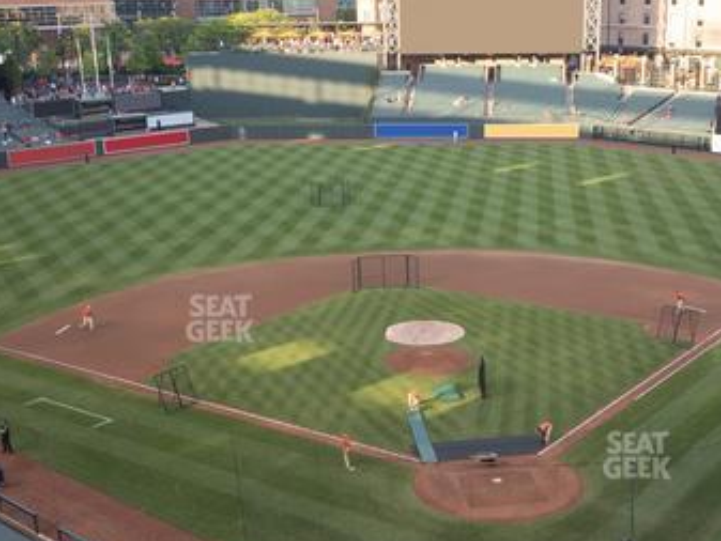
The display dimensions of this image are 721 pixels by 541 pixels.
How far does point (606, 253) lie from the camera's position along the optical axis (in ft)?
172

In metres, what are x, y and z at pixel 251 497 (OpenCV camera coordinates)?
(-3.00, 6.24, 29.08)

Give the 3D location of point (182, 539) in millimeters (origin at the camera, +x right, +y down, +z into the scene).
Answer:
(-4566, 6940, 27214)

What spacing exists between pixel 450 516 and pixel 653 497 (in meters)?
5.66

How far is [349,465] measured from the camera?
99.6 ft

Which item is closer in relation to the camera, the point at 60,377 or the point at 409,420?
the point at 409,420

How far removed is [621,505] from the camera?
90.3 feet

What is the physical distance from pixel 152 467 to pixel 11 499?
394 cm

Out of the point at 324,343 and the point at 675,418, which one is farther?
the point at 324,343

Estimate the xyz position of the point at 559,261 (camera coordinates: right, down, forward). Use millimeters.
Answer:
(9701, -419, 51427)

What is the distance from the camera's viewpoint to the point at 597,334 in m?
40.8

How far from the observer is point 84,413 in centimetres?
3552

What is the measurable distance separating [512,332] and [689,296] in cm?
928

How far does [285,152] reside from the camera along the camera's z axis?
263ft

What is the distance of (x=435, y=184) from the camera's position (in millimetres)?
68589

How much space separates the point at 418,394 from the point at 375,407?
5.37 ft

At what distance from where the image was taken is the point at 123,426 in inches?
1348

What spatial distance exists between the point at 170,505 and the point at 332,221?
32.9m

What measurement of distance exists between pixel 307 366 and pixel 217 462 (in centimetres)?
796

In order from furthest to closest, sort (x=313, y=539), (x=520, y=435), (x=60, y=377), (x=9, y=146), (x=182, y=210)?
(x=9, y=146), (x=182, y=210), (x=60, y=377), (x=520, y=435), (x=313, y=539)

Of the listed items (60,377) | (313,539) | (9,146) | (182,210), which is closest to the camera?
(313,539)

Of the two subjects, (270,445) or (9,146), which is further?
(9,146)

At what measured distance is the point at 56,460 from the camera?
32087 mm
